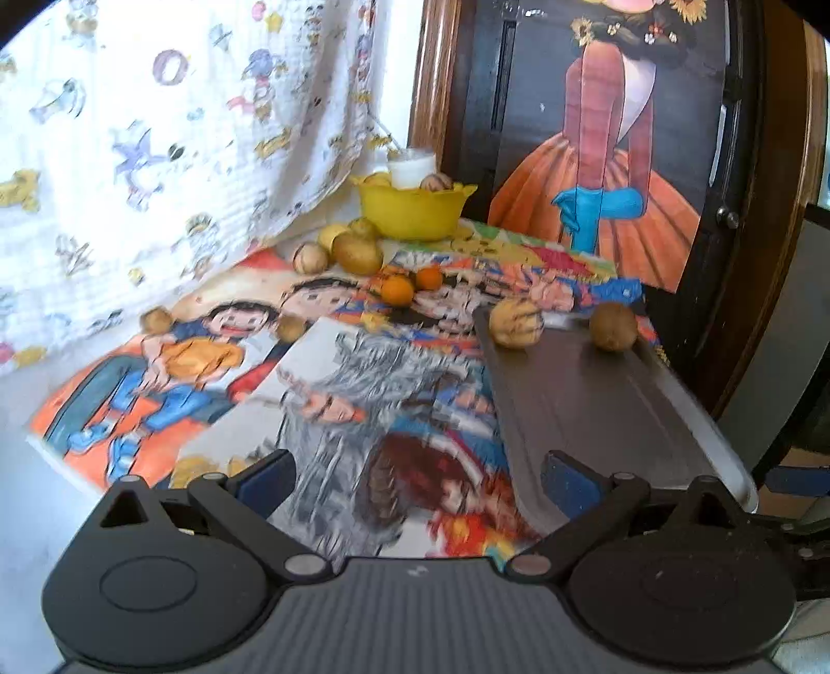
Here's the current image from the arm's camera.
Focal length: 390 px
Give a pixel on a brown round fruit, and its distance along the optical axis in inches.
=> (613,327), 14.0 in
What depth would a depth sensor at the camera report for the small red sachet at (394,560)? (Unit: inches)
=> I don't see any small red sachet in this image.
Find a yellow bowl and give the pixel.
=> (413,210)
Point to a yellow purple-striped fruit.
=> (516,324)
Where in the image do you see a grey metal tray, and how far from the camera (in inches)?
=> (597,405), 11.7 in
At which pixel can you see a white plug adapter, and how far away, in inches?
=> I don't see any white plug adapter in this image.
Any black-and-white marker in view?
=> no
